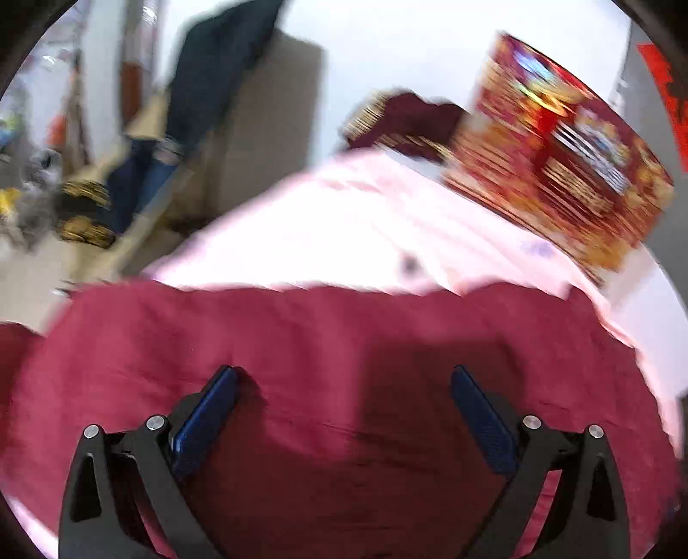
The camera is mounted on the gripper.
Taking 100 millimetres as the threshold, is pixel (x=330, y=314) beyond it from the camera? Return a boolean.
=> True
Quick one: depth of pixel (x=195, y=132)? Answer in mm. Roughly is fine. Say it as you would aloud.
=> Four hundred thirteen millimetres
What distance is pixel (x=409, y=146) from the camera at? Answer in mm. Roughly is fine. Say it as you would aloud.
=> Four hundred forty-seven millimetres
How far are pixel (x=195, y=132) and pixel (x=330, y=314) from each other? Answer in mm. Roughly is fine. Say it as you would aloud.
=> Five hundred thirty-five millimetres
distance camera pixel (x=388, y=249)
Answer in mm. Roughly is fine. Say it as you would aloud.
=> Two hundred twenty-five millimetres
